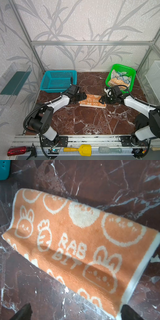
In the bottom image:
**Question:** will need to grip the towel seen at 83,245, how wide is it
[a] 11.0cm
[b] 2.5cm
[c] 5.3cm
[d] 22.9cm
**Answer:** a

